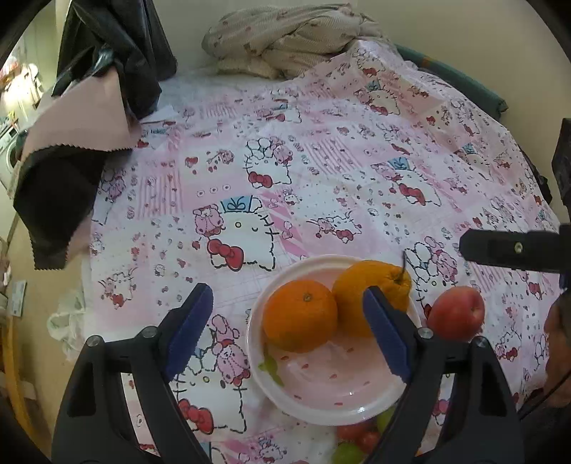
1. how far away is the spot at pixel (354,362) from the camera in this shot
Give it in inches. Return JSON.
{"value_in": 8.2}
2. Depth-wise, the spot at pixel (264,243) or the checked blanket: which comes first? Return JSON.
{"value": null}
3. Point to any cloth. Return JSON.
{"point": [321, 171]}
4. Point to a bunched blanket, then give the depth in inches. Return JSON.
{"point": [286, 39], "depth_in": 24.4}
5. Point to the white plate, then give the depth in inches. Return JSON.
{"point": [323, 410], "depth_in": 6.4}
